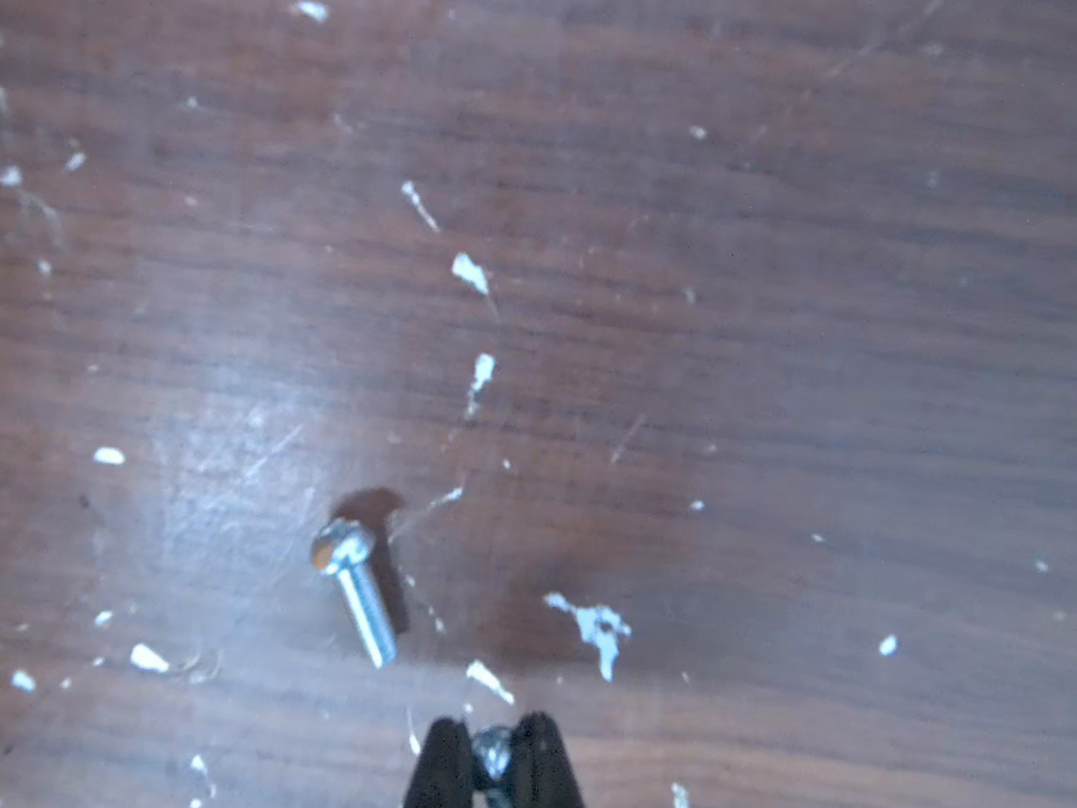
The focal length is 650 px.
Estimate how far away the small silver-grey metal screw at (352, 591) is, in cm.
10.4
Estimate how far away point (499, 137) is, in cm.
8.3
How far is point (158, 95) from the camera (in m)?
0.08
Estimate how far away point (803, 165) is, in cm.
8.4
